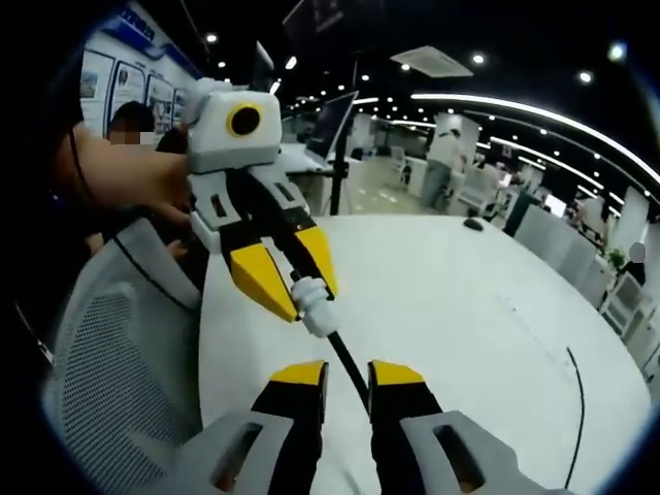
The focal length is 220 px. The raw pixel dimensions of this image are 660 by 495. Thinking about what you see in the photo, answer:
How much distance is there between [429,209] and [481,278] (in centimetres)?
354.2

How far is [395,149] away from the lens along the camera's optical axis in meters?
4.46

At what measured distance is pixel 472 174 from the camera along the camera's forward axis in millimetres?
2573

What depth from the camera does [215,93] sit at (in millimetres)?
103

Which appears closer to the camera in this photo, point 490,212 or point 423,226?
point 423,226

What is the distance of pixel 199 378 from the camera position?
0.634 ft

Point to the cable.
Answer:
[344, 356]

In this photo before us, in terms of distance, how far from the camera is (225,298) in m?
0.32

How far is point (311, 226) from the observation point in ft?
0.48

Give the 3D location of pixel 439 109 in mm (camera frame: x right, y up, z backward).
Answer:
(2822, 4058, -4576)

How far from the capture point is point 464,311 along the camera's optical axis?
36.0 cm

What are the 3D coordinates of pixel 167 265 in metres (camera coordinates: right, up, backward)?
(-0.257, -0.014, -0.256)

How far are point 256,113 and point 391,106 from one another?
6.44 m

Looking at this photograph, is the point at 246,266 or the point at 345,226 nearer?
the point at 246,266

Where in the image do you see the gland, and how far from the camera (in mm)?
[312, 303], 111 mm

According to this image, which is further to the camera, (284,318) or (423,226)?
(423,226)

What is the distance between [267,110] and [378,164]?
5.41 m

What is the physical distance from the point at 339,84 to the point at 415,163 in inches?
124.03

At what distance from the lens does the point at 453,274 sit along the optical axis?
0.47 metres
